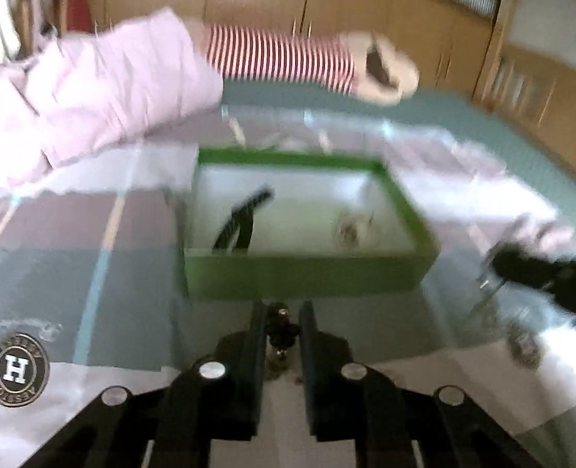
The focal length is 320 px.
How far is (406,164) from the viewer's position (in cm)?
63.7

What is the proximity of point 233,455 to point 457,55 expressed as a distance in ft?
5.77

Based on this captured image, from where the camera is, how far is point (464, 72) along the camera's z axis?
1336 mm

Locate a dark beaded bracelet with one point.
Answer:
(280,335)

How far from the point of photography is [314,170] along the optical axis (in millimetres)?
469

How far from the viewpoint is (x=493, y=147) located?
0.90 meters

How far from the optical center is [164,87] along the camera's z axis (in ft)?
1.79

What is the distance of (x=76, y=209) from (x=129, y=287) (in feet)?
0.57

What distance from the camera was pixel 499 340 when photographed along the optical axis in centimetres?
32.8

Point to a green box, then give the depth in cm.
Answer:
(307, 271), 30.9 cm

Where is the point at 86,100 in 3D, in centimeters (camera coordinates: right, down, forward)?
(-35.9, -23.7, 45.0)

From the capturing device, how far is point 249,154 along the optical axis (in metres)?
0.43

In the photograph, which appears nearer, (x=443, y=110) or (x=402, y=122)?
(x=402, y=122)

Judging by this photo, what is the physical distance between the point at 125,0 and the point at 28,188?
0.89 m

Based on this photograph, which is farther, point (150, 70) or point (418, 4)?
point (418, 4)

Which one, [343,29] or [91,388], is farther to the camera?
[343,29]

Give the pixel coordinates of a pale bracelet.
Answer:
(353,226)

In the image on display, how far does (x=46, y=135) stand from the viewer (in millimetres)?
386

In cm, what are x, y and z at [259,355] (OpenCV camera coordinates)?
(-0.8, 3.6, 8.9)

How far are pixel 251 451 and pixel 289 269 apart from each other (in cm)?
17.1
